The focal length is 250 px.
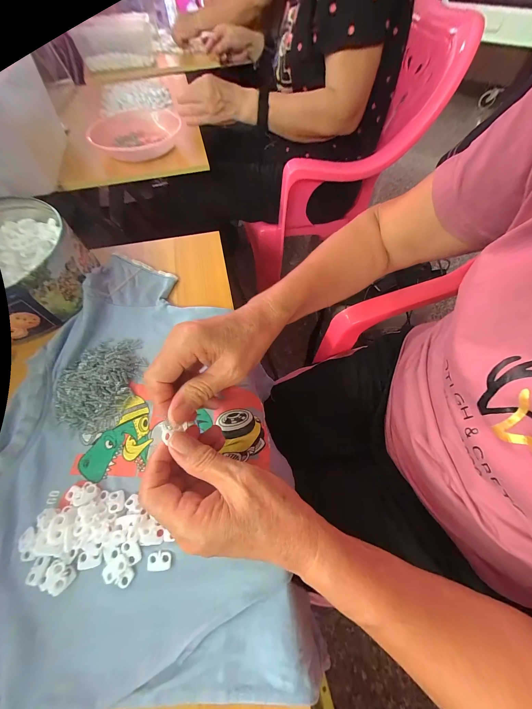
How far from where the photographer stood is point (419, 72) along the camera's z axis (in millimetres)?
589

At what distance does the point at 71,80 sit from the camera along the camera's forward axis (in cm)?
78.8

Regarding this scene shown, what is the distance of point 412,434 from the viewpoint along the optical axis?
0.985 ft

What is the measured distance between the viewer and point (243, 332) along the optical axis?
212 mm

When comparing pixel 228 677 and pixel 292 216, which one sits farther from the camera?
pixel 292 216

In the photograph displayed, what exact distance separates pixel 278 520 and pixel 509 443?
18.5 centimetres

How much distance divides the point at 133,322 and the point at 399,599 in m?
0.367

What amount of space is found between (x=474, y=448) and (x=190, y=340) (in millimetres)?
258

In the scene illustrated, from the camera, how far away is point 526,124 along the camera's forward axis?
0.172 meters

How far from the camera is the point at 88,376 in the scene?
268mm

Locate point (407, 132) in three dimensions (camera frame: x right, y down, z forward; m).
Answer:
(0.317, -0.497, 0.561)

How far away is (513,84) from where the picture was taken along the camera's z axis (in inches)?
59.32

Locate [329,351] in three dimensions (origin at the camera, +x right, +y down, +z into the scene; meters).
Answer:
(0.118, -0.006, 0.465)

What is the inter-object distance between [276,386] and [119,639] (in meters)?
0.327

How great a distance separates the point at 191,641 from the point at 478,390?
0.290 meters

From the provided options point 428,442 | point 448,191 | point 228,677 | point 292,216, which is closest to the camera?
point 228,677

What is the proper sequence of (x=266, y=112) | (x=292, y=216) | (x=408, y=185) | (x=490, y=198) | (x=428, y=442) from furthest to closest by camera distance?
(x=408, y=185) → (x=292, y=216) → (x=266, y=112) → (x=428, y=442) → (x=490, y=198)

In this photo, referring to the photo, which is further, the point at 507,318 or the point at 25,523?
the point at 25,523

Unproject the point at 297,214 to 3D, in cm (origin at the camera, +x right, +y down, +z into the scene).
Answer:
(8.6, -38.7, 69.2)

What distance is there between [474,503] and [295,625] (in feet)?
0.658

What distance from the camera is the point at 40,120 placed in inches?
21.54

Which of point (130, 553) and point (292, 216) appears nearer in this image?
point (130, 553)

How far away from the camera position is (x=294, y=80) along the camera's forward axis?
1.861ft
